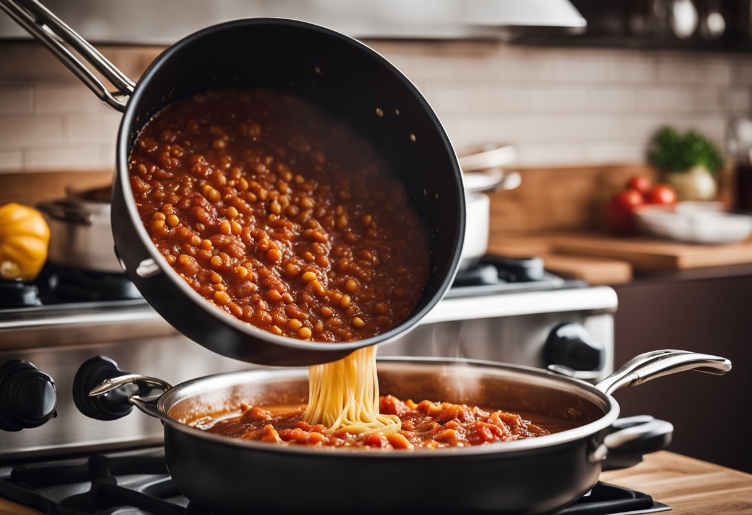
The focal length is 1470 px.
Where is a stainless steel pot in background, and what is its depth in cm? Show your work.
Position in the image: (477, 195)
Edges: (467, 268), (493, 145)
Apparent span = sqrt((493 - 467)^2 + (268 - 145)^2) = 126 px
Physical span ≈ 13.6 cm
Depth = focal length * physical span / apparent span = 1470 * 13.6 / 126 = 158.7 cm
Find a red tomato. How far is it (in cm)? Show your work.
Position in the image: (623, 211)
Edges: (613, 233), (632, 190)
Apparent span = sqrt((632 - 613)^2 + (233 - 190)^2) = 47 px
Physical span ≈ 6.3 cm
Depth = focal length * physical span / apparent span = 1470 * 6.3 / 47 = 197.0 cm
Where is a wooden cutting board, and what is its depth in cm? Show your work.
Position in the image: (566, 261)
Edges: (491, 242), (630, 278)
Apparent span = sqrt((630 - 491)^2 + (278 - 242)^2) = 144 px
Physical span ≈ 16.6 cm
Depth = focal length * physical span / apparent span = 1470 * 16.6 / 144 = 169.5 cm
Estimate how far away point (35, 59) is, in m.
1.67
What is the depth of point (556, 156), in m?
2.10
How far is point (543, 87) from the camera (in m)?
2.07
